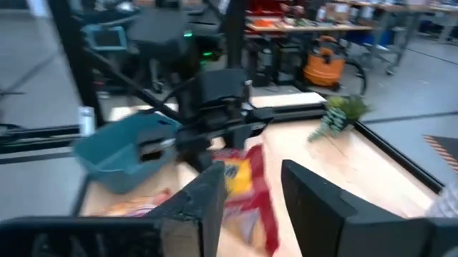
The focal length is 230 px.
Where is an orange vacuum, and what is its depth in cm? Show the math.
Pixel: (323, 68)
Edge pixels: (318, 86), (331, 37)
Size in pixels = sqrt((331 - 318)^2 + (86 - 37)^2) = 51 px
Physical size ≈ 65.2 cm
Distance from the camera = focal length * physical size / size in pixels = 230 * 65.2 / 51 = 294.0 cm
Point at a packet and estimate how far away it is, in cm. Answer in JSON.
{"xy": [252, 203], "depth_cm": 22.6}
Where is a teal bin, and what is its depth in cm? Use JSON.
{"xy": [105, 152], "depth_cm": 52.5}
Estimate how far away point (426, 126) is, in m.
2.310
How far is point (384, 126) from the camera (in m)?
2.285
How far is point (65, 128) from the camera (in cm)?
60.0
